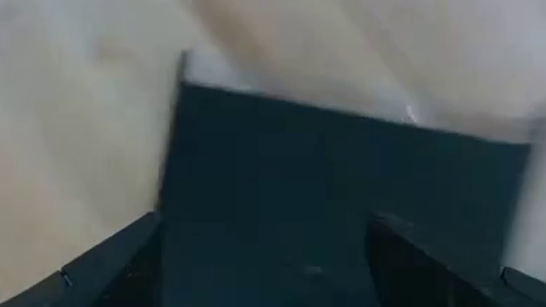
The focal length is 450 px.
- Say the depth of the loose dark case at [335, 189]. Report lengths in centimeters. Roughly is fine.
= 16
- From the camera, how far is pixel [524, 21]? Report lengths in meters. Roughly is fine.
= 0.16
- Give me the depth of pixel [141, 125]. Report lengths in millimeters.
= 165
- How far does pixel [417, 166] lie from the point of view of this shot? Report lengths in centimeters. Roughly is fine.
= 16
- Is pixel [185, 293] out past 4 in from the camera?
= Yes.
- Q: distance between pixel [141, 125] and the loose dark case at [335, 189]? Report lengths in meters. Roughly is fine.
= 0.07
